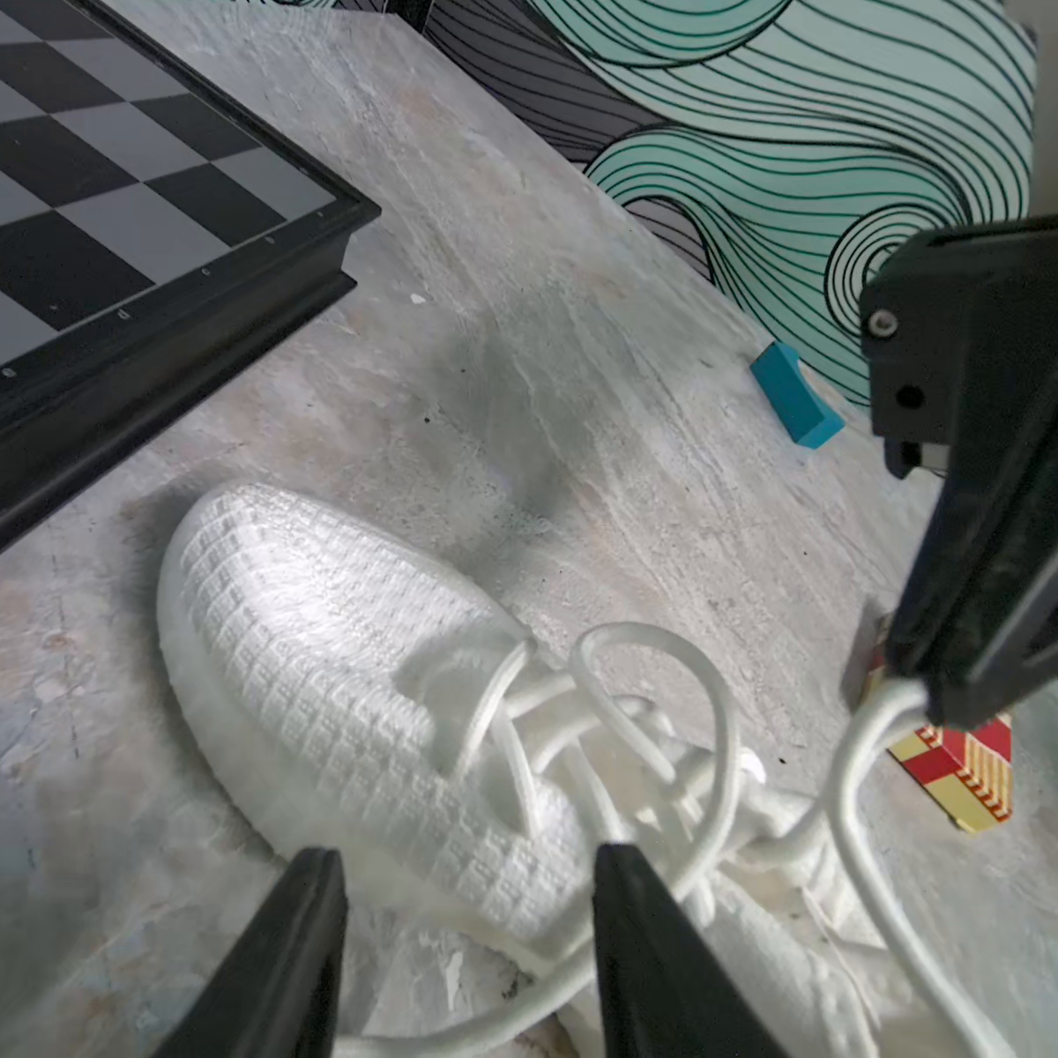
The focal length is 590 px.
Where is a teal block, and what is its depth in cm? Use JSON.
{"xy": [810, 420], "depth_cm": 41.5}
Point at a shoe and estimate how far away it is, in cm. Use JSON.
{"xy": [393, 729], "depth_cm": 12.9}
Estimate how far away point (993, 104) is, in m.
0.447
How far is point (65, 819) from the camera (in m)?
0.134
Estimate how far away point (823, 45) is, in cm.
47.3
